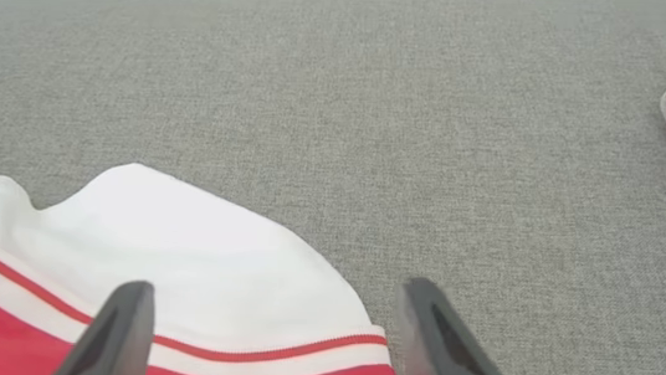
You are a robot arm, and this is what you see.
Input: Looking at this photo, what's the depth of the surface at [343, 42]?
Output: Approximately 35.0 cm
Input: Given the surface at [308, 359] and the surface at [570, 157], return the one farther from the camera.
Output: The surface at [570, 157]
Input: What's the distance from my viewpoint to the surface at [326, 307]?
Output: Approximately 21.0 cm
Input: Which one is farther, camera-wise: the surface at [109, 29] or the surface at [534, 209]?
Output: The surface at [109, 29]
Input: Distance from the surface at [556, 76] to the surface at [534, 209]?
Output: Approximately 9.7 cm
